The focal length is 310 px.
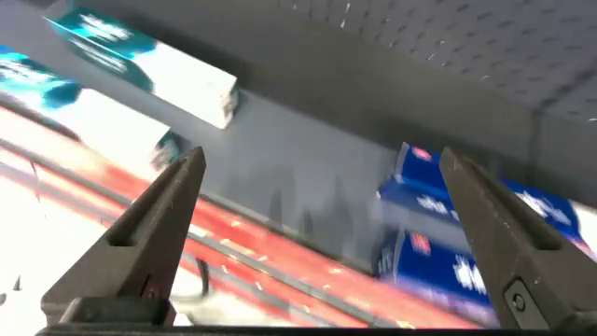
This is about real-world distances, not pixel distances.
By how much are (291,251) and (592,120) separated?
0.41 metres

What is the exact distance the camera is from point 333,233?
0.29m

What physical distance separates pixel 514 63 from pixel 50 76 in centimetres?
50.6

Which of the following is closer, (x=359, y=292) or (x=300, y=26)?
(x=359, y=292)

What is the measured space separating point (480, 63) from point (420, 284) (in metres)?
0.30

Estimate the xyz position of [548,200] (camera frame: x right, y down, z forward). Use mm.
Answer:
(221, 29, 267)

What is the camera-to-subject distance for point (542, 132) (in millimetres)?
380

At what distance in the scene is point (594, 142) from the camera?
14.88 inches

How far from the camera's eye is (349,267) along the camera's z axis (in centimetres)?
27.7

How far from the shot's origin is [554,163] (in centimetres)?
35.9

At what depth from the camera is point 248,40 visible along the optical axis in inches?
15.97

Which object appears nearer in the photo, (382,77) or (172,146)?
(172,146)

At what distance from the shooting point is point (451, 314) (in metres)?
0.26

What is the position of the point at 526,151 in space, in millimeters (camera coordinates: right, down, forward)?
(276, -19, 364)

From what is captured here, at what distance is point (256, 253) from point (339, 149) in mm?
140

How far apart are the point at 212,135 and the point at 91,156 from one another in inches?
4.65

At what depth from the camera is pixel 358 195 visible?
31.0 centimetres

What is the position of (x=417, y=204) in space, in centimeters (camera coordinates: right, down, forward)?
(11.5, 3.5, 29.1)

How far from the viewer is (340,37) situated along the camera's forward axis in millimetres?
416

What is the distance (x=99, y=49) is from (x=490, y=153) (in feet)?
1.48
